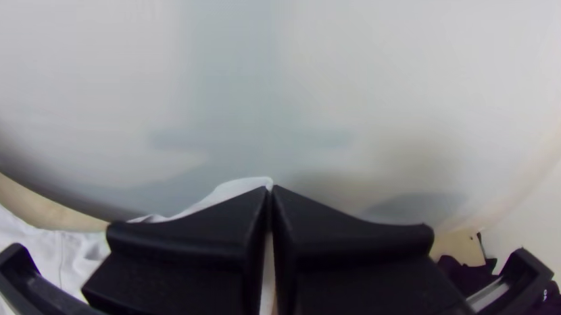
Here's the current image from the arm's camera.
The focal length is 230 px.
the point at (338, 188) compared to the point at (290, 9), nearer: point at (290, 9)
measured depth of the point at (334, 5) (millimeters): 109
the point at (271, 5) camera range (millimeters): 107
